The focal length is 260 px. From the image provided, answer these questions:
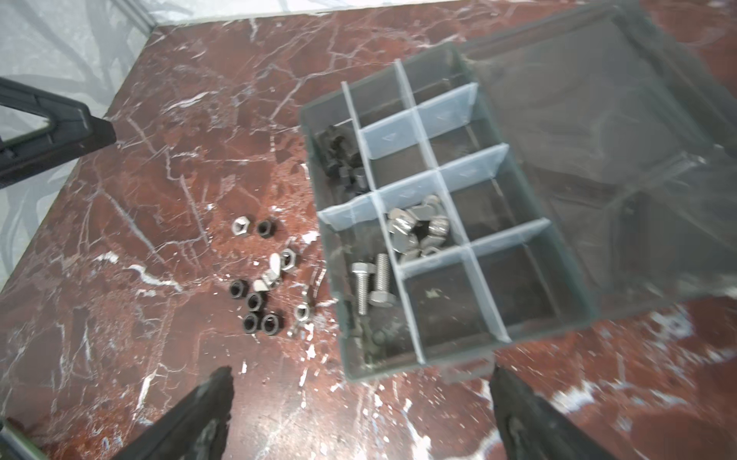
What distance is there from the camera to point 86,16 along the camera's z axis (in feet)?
1.786

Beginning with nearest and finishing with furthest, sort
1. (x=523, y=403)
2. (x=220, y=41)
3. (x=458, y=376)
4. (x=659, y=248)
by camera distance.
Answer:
1. (x=523, y=403)
2. (x=458, y=376)
3. (x=659, y=248)
4. (x=220, y=41)

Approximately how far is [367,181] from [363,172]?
0.012 m

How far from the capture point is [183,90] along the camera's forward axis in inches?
19.27

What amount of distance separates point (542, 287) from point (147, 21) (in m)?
0.931

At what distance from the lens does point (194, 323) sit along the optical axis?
33.2 centimetres

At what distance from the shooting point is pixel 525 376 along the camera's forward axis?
227 millimetres

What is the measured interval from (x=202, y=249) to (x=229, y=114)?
21.9 cm

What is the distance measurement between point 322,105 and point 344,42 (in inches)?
6.29

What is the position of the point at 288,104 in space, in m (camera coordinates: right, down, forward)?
(-0.110, -0.185, 0.405)

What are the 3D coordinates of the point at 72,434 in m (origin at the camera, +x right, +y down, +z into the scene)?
(-0.365, 0.243, 0.330)

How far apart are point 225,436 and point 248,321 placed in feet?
0.764

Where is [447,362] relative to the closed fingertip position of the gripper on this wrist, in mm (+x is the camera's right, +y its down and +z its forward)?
(71, 46, 110)

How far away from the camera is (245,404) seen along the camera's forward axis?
0.283 m

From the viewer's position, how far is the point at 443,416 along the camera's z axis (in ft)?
0.767

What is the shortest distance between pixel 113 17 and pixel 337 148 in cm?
67.5

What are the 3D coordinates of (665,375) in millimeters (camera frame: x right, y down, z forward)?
(242, 106, 205)

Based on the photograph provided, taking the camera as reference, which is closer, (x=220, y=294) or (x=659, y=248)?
(x=659, y=248)

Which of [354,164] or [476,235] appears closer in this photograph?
[476,235]

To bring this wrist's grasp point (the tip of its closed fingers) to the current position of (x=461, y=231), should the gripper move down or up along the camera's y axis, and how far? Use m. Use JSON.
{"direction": "up", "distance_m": 0.050}

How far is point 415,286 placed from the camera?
0.272 meters

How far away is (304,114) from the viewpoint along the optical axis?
331 millimetres

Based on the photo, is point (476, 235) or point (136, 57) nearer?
point (476, 235)

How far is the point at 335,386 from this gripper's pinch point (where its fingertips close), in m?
0.198

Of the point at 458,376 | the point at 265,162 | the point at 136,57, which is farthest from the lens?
the point at 136,57

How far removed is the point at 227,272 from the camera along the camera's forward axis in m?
0.342

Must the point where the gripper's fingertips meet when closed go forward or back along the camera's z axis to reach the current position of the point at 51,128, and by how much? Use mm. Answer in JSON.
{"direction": "forward", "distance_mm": 26}
